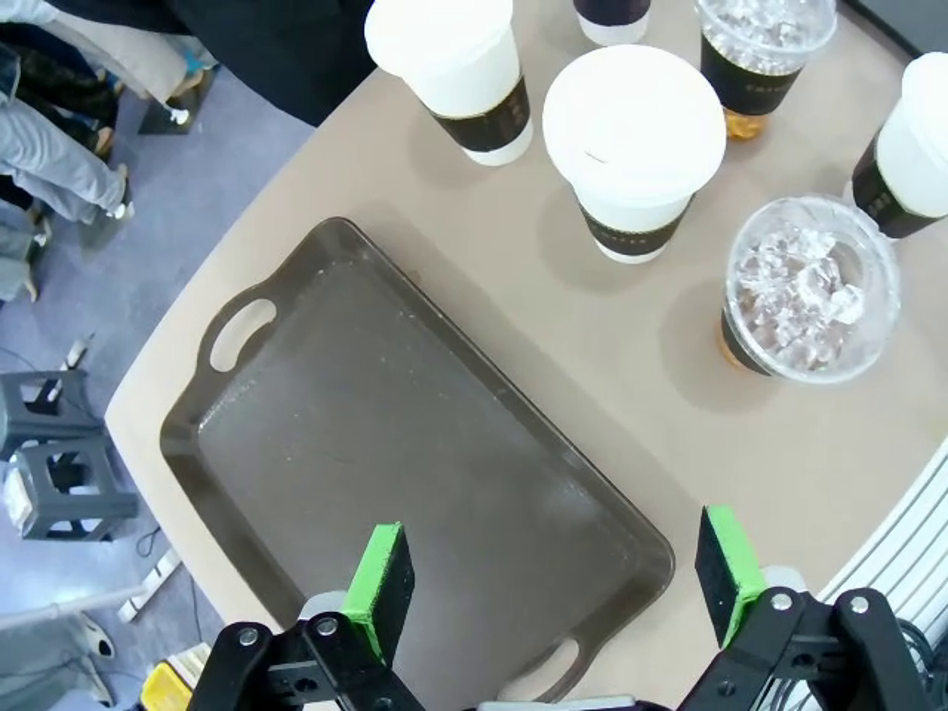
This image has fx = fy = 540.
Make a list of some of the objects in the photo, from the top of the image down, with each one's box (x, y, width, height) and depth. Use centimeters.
1. white paper cup: [364, 0, 169, 166], 26.1 cm
2. clear plastic ice cup: [695, 0, 142, 139], 24.0 cm
3. white paper cup: [542, 44, 184, 220], 21.8 cm
4. clear plastic ice cup: [718, 196, 183, 189], 21.3 cm
5. brown plastic tray: [161, 218, 513, 493], 43.5 cm
6. gray plastic stool: [0, 370, 102, 91], 165.0 cm
7. gray plastic stool: [4, 437, 134, 104], 133.9 cm

